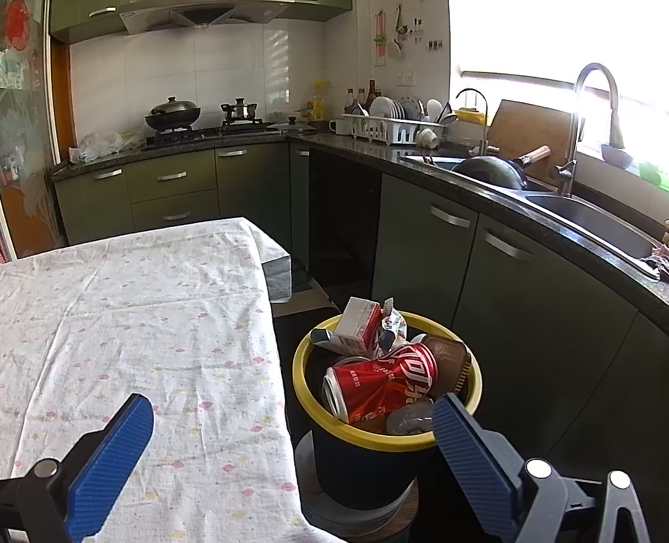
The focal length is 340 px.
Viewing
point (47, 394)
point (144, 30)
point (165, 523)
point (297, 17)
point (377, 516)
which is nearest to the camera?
point (165, 523)

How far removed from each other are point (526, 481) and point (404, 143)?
1426 mm

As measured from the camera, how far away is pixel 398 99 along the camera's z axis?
5.342ft

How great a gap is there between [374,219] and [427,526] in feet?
3.110

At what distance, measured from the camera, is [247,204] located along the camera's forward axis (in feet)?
5.723

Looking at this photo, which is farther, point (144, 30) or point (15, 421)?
point (144, 30)

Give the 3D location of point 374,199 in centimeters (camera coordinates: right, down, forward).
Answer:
(13.3, -23.3, 107.0)

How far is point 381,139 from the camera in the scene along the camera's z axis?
138.2 centimetres

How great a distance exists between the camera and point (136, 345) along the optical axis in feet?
1.064

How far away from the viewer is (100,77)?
1464mm

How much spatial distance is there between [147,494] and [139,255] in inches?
17.58

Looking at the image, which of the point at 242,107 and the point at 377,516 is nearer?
the point at 377,516

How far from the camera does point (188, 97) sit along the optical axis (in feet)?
5.850

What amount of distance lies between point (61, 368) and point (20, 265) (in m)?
0.381

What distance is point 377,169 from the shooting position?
100.8 cm

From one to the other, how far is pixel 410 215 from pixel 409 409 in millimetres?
670

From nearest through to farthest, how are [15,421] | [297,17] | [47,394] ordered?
1. [15,421]
2. [47,394]
3. [297,17]

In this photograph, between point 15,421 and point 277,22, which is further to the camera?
point 277,22

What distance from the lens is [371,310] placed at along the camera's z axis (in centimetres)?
39.2

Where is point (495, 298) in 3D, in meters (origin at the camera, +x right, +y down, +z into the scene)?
(0.353, 0.050, 0.675)

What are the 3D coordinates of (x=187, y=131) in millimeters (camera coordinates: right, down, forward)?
(-788, -805, 1642)

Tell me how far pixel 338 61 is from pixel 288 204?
105.3cm

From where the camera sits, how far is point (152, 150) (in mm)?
1422
